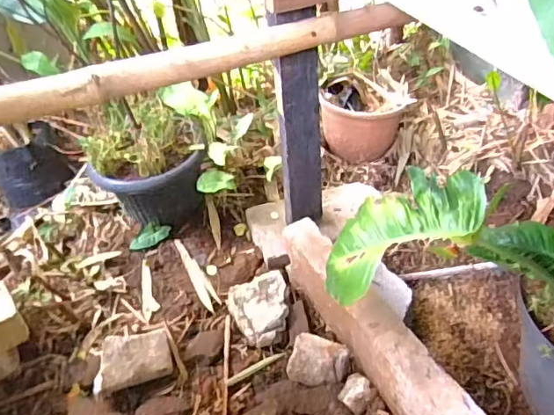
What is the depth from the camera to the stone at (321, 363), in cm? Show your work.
Edges: (288, 359), (349, 359)
True size across the line of sight: about 12.3 cm
Size in the image = 349 - 288 = 61 px
Focal length: about 510 px
Depth = focal length * true size / size in the image = 510 * 12.3 / 61 = 102.8 cm
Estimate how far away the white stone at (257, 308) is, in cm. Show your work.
Edges: (261, 274), (261, 348)
True size across the line of sight: about 16.4 cm
Size in the image = 348 - 274 = 74 px
Depth = focal length * true size / size in the image = 510 * 16.4 / 74 = 113.0 cm
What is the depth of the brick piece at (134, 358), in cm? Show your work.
Edges: (94, 378), (174, 364)
True size across the line of sight: about 16.2 cm
Size in the image = sqrt((174 - 94)^2 + (378 - 364)^2) = 81 px
Depth = focal length * true size / size in the image = 510 * 16.2 / 81 = 102.0 cm
